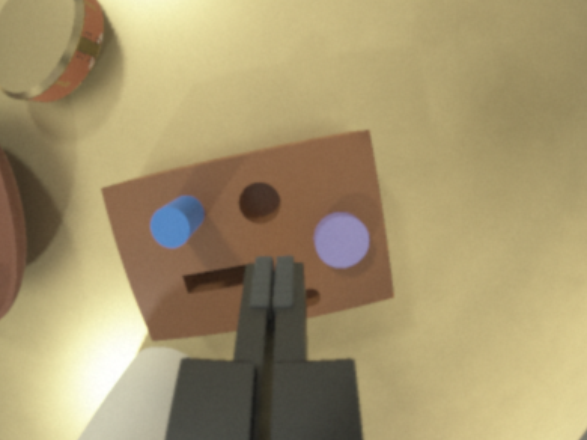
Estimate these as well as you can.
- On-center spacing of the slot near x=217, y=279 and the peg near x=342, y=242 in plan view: 6.3cm
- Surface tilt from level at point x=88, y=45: 90 deg
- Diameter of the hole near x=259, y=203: 1.9cm
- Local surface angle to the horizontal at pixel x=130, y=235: 0 deg
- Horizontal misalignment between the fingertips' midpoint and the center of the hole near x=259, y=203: 1.8cm
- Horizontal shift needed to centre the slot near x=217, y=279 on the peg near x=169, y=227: 3.6cm
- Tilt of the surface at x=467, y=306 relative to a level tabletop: 0 deg
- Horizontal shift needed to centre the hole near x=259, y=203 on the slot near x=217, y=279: 4.4cm
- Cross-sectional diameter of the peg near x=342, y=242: 2.5cm
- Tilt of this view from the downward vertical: 14 deg
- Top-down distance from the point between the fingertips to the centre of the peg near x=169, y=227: 4.5cm
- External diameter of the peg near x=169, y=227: 1.7cm
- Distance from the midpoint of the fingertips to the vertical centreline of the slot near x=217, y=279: 3.8cm
